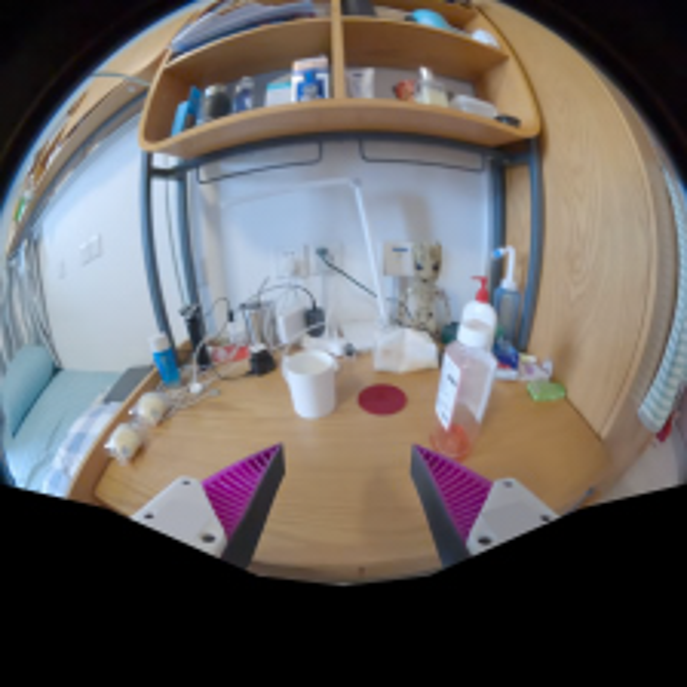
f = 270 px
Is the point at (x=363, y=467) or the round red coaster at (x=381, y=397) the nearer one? That would be the point at (x=363, y=467).
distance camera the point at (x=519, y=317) I'd estimate 52.2 cm.
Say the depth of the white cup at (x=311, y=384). 39.2 cm from the camera.
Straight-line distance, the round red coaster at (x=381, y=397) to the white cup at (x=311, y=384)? Just about 14.2 cm.
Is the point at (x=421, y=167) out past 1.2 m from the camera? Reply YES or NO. NO
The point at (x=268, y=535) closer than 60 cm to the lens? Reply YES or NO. YES
